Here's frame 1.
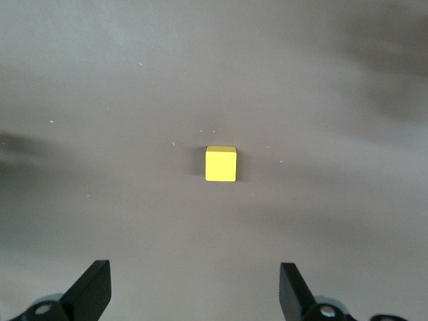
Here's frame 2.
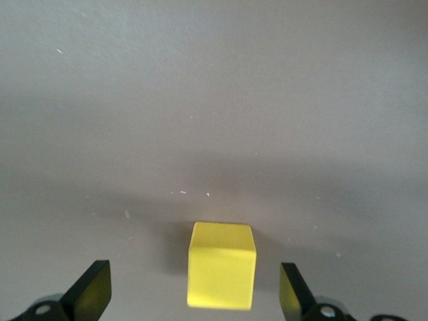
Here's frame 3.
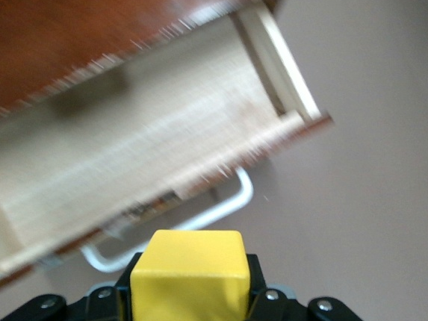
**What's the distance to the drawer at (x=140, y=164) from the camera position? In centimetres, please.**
29.6cm

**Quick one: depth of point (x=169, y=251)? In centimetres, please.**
13.9cm

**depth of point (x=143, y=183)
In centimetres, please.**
29.5cm

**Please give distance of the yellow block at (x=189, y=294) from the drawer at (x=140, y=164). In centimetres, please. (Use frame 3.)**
19.6cm

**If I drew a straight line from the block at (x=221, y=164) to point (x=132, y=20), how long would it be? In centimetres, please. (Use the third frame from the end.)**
27.4cm

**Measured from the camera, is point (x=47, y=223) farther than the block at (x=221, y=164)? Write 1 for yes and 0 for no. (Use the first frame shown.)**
1

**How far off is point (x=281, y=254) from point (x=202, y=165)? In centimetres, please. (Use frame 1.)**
23.4cm

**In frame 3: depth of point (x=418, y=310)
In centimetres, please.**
42.3cm

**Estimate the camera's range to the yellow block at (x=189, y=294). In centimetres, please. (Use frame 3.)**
11.8cm

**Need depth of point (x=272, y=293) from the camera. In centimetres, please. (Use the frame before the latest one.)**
26.6cm

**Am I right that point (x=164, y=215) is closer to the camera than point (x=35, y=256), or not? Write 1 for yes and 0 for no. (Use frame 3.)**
0

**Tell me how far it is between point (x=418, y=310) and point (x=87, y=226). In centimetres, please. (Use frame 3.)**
48.2cm

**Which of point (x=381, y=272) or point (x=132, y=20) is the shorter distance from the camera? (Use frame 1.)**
point (x=132, y=20)

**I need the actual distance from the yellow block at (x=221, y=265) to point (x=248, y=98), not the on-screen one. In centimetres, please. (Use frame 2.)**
12.9cm

